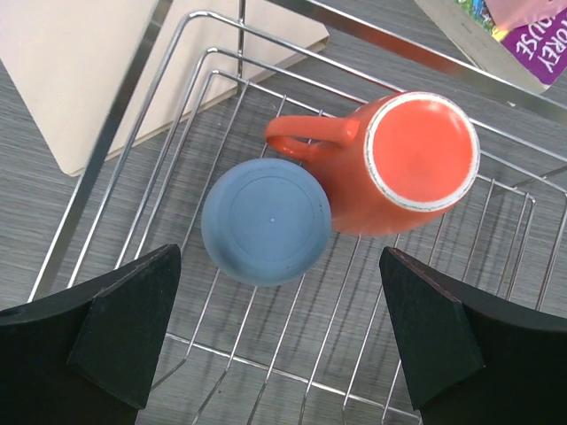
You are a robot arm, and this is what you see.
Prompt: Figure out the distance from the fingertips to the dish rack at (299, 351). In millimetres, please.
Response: 159 mm

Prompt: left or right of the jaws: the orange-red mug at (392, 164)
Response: right

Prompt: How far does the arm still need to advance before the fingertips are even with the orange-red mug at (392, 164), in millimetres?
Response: 37 mm

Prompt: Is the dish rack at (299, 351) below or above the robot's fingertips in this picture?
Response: below

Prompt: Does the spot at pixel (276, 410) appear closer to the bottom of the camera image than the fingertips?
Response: yes

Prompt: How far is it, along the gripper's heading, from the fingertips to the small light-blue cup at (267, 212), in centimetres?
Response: 1.1 cm

